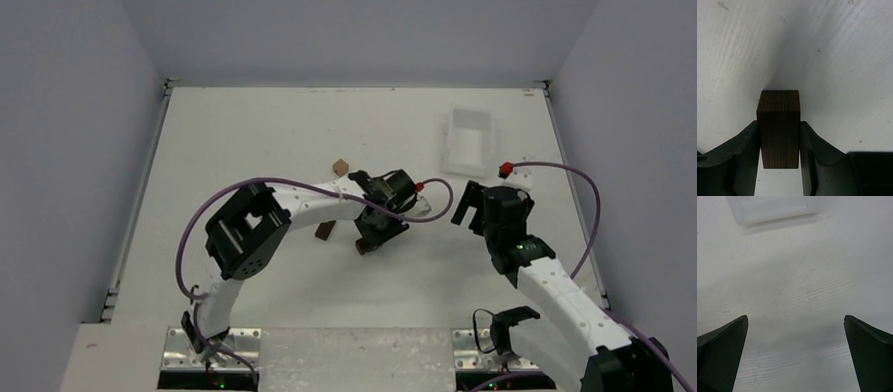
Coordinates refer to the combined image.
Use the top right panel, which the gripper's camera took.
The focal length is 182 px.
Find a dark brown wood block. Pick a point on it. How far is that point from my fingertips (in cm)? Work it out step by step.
Where the fingertips would meet: at (778, 133), depth ≈ 14.8 cm
Dark brown wood block: at (778, 130), depth ≈ 12.8 cm
Ahead = object depth − fingertip depth = 12.8 − 14.8 = -2.0 cm
Right of the fingertips ≈ 0.1 cm
Down from the fingertips ≈ -0.6 cm
Straight-line distance = √(ahead² + right² + down²) = √((-2.0)² + 0.1² + (-0.6)²) = 2.1 cm
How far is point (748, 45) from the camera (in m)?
0.127
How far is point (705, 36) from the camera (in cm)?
12.4
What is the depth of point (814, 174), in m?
0.064
